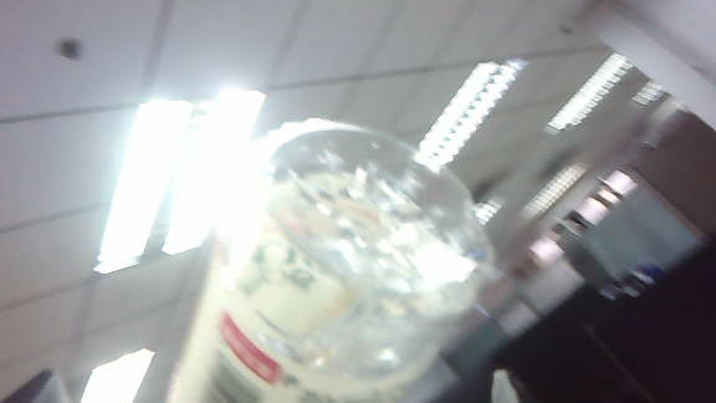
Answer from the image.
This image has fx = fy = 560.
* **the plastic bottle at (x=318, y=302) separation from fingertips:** 0.034 m
